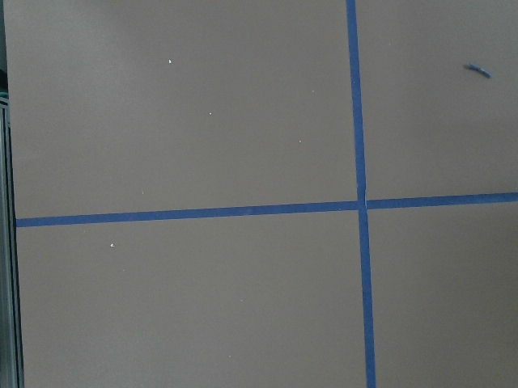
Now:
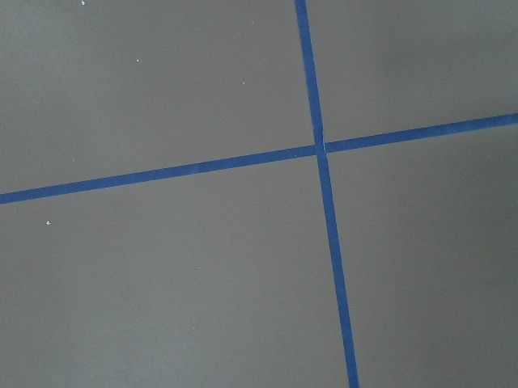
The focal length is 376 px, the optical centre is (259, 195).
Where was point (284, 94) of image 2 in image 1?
[334, 154]
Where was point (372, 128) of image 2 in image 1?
[410, 191]
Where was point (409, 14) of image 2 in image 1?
[448, 98]
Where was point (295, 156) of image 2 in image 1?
[338, 209]
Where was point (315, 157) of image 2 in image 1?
[356, 211]
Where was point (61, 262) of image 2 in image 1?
[119, 281]
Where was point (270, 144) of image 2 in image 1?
[318, 196]
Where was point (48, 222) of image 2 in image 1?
[112, 244]
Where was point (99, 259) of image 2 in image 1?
[152, 283]
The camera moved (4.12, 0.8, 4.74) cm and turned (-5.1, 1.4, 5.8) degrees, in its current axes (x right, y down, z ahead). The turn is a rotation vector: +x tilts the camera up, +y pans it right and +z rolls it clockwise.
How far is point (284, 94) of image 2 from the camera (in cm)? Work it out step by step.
Same point in image 1: (334, 154)
Lens distortion: small
With the camera's turn undone = (334, 154) rotated by (5.1, -1.4, -5.8) degrees = (319, 113)
Shift in x = 319 - 284 = 35 px
Pixels from centre = 319 - 259 = 60 px
Depth = (focal length * move right - pixels from centre * move ahead) / shift = (376 * 4.12 - 60 * 4.74) / 35 = (1549.12 - 284.4) / 35 = 1264.72 / 35 = 36.1 cm
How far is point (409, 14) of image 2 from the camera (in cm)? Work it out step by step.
Same point in image 1: (448, 98)
Lens distortion: small
With the camera's turn undone = (448, 98) rotated by (5.1, -1.4, -5.8) degrees = (429, 44)
Shift in y = 44 - 14 = 30 px
Pixels from centre = 44 - 195 = -151 px
Depth = (focal length * move down - pixels from centre * move ahead) / shift = (376 * 0.8 - (-151) * 4.74) / 30 = (300.8 - (-715.74)) / 30 = 1016.54 / 30 = 33.9 cm
